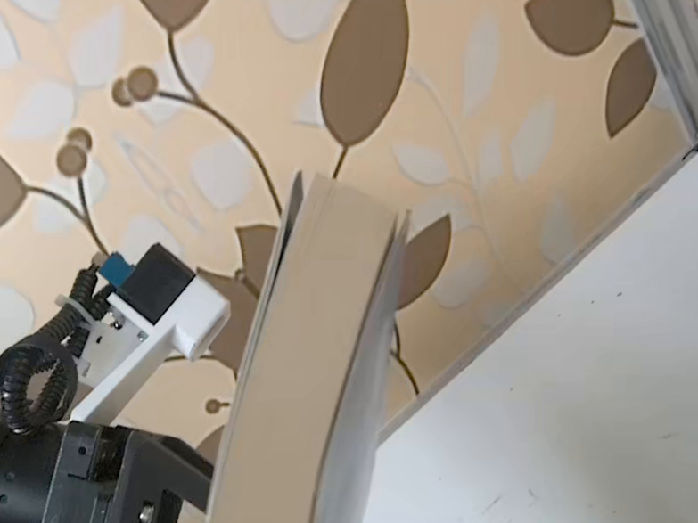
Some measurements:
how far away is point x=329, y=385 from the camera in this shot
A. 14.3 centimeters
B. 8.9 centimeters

B

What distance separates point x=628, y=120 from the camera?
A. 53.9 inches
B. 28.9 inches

B

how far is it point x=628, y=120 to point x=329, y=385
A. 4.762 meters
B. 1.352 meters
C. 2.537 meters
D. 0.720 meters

D

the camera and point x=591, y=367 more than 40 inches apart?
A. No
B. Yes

A

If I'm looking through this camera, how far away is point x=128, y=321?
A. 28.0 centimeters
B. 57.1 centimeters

A

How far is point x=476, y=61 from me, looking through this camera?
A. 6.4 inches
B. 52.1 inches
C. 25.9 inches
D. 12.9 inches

C

